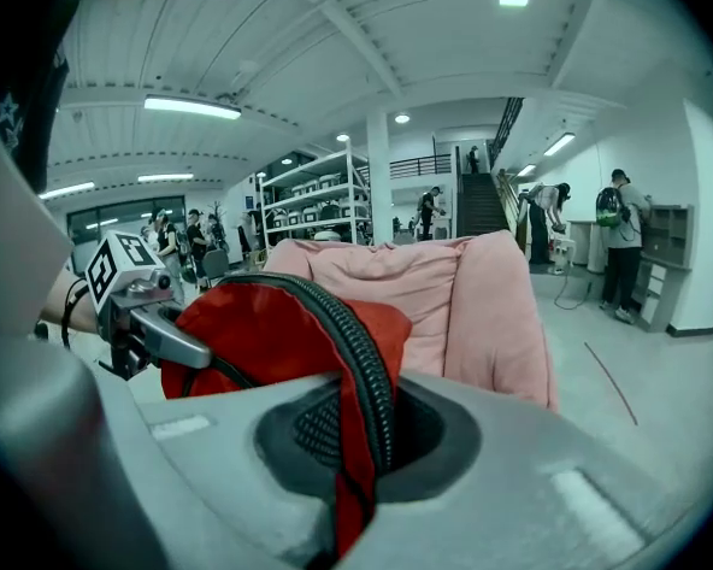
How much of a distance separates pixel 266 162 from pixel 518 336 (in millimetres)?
5088

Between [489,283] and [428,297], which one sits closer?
[489,283]

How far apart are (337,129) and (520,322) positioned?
138.47 inches

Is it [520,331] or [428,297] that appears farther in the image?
[428,297]

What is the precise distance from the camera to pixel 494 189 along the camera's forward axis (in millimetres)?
4259

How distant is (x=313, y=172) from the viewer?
2537mm

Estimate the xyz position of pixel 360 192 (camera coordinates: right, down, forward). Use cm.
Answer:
(4.9, -129.4, 236.1)

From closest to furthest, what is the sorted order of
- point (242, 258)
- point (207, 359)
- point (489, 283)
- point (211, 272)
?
point (207, 359)
point (489, 283)
point (211, 272)
point (242, 258)

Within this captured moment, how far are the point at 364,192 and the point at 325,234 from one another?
0.822m

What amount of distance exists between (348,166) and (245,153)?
10.693ft

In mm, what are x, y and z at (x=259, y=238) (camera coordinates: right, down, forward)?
(-3413, -1616, 5897)

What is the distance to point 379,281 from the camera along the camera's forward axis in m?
0.412

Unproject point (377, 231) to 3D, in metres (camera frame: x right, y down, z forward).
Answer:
(0.305, -0.778, 2.583)

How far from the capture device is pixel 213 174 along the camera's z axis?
393.4 cm

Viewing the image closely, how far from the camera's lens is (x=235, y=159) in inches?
136.63

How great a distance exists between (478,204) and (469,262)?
5.500m

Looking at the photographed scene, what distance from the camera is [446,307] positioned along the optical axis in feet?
1.226

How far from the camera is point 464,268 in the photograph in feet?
1.157

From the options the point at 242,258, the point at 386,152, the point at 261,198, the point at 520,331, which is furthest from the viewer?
the point at 242,258

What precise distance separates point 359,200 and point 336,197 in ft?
1.540

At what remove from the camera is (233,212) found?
5296mm

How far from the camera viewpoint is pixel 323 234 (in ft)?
8.141

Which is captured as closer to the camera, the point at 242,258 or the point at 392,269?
the point at 392,269
